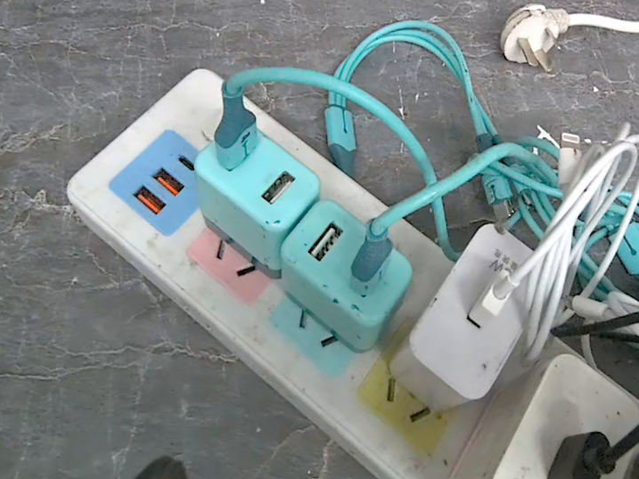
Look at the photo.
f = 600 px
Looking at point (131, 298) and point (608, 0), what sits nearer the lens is point (131, 298).
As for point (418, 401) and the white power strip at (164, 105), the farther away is the white power strip at (164, 105).
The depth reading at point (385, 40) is 32 centimeters.
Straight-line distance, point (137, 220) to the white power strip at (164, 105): 5 centimeters.
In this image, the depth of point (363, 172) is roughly 30 centimeters.
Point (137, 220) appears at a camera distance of 25 centimeters.
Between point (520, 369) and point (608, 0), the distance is 26 centimeters.
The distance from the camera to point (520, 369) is 19 centimeters.
